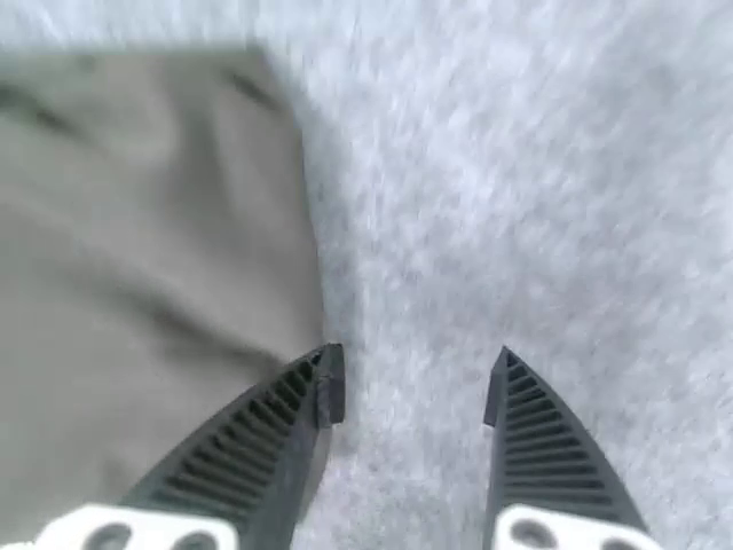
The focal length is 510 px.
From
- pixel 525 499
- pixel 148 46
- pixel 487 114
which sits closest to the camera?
pixel 525 499

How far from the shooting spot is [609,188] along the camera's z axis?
7.36 inches

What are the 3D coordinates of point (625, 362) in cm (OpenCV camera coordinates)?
(9.7, 3.4, 20.2)

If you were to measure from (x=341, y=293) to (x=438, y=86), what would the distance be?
7.6 centimetres

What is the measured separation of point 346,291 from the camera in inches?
7.05

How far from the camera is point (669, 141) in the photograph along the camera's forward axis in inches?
7.37

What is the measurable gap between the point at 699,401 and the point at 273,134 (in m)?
0.196

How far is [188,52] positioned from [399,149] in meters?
0.071

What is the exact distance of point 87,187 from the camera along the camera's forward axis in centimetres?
15.9

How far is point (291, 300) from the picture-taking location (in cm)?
17.7

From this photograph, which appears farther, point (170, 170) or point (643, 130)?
point (643, 130)

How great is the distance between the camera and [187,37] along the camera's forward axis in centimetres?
15.5

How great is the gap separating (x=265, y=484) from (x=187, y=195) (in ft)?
0.361

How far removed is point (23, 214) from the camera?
0.515 feet

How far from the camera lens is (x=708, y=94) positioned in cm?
18.6

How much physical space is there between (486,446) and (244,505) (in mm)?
142

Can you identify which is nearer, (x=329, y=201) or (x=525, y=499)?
(x=525, y=499)

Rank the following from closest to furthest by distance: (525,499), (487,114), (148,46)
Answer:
(525,499)
(148,46)
(487,114)

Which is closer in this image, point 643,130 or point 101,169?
point 101,169

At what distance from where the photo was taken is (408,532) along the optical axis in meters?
0.201

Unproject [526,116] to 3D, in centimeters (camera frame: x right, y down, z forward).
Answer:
(5.1, -5.4, 17.7)

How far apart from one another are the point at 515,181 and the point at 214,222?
103mm

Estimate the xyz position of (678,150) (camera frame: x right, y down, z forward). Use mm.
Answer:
(109, -45, 188)
